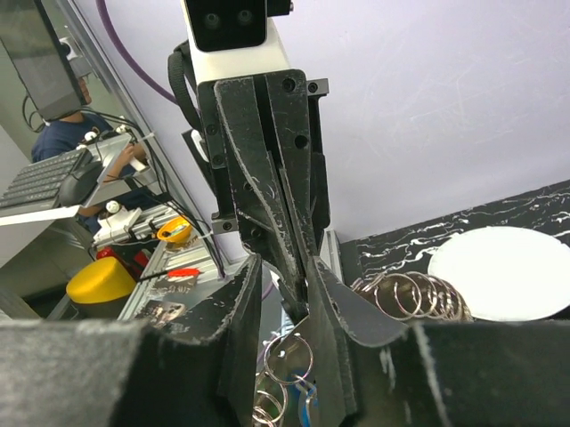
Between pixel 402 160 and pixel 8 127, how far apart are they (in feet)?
8.492

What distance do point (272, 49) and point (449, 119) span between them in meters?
0.623

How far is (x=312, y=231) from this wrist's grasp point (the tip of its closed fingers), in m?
0.024

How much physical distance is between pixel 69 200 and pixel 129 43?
0.313 metres

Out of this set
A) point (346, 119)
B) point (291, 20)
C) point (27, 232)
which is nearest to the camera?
point (291, 20)

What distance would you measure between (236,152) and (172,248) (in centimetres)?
98.9

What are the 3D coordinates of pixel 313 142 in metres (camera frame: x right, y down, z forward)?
(0.014, -0.042, 0.197)

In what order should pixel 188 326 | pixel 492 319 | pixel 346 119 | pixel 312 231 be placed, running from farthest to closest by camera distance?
pixel 346 119 > pixel 492 319 > pixel 312 231 > pixel 188 326

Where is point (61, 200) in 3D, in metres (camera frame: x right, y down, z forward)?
(-0.399, -0.029, 0.608)

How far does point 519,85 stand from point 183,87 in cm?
68.6

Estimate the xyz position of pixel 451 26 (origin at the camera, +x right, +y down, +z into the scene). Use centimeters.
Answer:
(29.5, -34.7, 62.5)

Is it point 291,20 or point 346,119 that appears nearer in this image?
point 291,20

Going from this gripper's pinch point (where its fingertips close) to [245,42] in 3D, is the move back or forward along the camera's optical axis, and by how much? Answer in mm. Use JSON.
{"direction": "forward", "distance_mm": 48}

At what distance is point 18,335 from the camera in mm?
34

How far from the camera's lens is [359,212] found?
833 millimetres

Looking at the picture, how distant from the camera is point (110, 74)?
2.164 feet

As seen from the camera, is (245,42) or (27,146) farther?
(27,146)

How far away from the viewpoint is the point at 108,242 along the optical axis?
1.339m

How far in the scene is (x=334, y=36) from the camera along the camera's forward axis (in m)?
0.641

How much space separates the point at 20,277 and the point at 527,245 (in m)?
3.270

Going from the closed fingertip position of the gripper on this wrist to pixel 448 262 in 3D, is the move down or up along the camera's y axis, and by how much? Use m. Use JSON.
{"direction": "down", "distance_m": 0.059}

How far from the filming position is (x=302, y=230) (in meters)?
0.163

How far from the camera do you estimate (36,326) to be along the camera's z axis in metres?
0.035

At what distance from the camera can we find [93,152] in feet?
2.339

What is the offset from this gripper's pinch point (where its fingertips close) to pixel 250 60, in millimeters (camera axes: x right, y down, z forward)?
(-20, -109, 50)

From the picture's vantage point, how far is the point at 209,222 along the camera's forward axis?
85.0cm
